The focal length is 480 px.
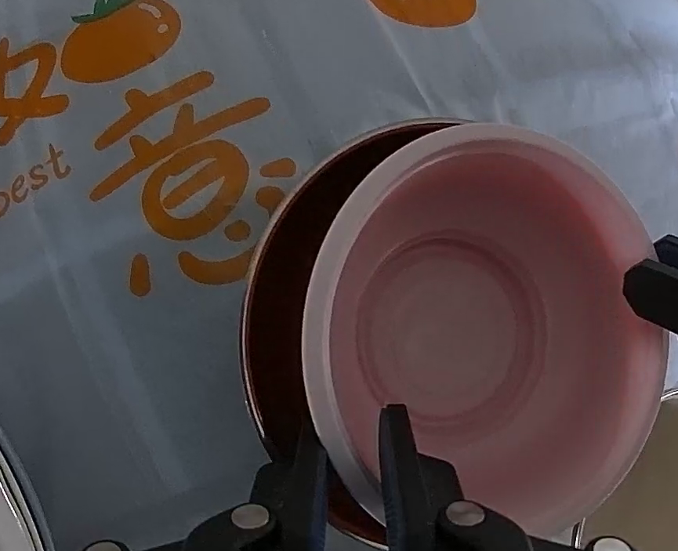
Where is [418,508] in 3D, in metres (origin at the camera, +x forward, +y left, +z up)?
(0.078, -0.014, -0.042)

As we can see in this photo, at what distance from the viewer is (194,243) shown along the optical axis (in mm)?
176

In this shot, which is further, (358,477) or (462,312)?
(462,312)

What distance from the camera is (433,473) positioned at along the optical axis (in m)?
0.092

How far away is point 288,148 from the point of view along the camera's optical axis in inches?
7.42

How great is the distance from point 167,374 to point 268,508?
10.2 cm

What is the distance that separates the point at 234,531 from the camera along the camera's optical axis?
0.072 meters

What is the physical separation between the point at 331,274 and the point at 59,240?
124 millimetres

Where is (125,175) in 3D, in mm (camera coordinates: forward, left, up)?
(174, 84, 40)

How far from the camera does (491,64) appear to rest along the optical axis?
0.216m

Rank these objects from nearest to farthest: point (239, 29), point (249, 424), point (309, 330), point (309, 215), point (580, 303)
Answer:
point (309, 330) < point (309, 215) < point (580, 303) < point (249, 424) < point (239, 29)

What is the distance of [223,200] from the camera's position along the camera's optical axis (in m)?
0.180

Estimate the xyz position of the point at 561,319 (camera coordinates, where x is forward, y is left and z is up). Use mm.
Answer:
(152, -76, -15)

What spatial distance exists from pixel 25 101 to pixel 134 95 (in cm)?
5.3

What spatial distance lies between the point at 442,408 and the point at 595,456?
0.184 feet

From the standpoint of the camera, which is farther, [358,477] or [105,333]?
[105,333]

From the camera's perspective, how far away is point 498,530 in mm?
70

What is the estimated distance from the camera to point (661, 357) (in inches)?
5.00

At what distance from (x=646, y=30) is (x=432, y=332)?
0.278 metres

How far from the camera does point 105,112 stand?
176mm

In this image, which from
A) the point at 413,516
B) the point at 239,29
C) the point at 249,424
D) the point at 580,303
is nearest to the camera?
the point at 413,516

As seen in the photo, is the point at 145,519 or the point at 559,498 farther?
the point at 145,519

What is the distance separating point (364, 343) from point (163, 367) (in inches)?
2.95
